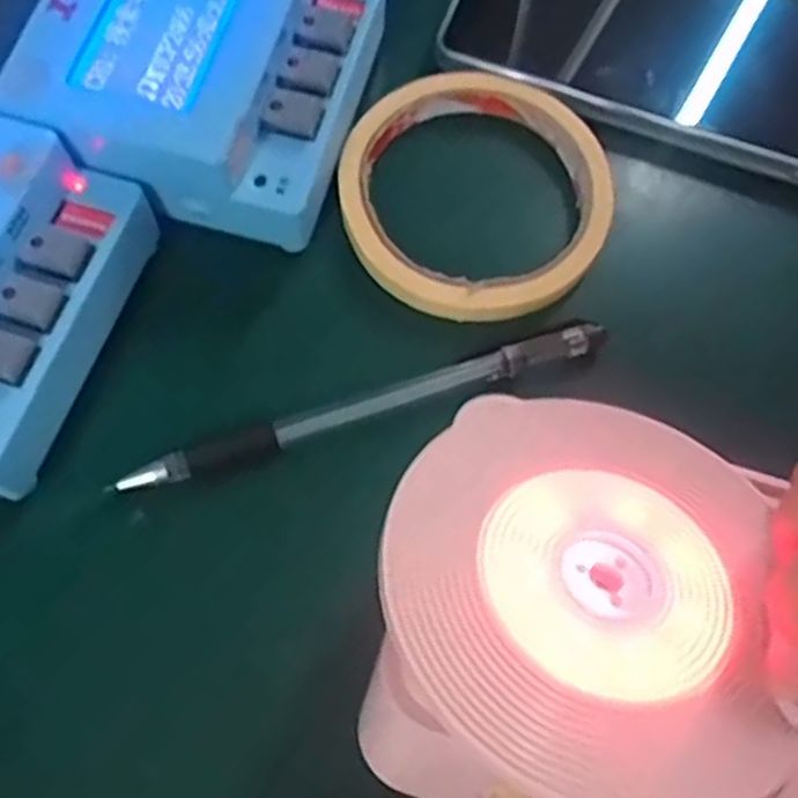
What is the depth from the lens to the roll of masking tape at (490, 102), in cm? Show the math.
Edge pixels: (337, 195), (615, 195)
Actual span across the view ≈ 9.7 cm
Span in pixels = 615 - 337 = 278 px
Focal length ≈ 820 px
Depth = focal length · actual span / span in pixels = 820 · 9.7 / 278 = 28.6 cm
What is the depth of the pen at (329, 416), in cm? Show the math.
Edge pixels: (111, 488), (604, 334)
Actual span across the view ≈ 16.4 cm
Span in pixels = √((604 - 111)² + (488 - 334)²) = 516 px
Depth = focal length · actual span / span in pixels = 820 · 16.4 / 516 = 26.1 cm
